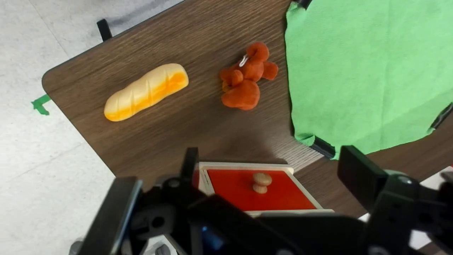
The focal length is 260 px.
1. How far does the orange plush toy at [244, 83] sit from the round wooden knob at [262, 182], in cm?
Roughly 11.9 cm.
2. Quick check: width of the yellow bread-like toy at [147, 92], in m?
roughly 0.032 m
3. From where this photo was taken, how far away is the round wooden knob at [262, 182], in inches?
The depth is 12.2 in.
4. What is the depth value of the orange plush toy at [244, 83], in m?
Close to 0.296 m.
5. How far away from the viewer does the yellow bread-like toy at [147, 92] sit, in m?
Roughly 0.281 m from the viewpoint.
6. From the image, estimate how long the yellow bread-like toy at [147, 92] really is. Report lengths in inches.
around 4.0 in
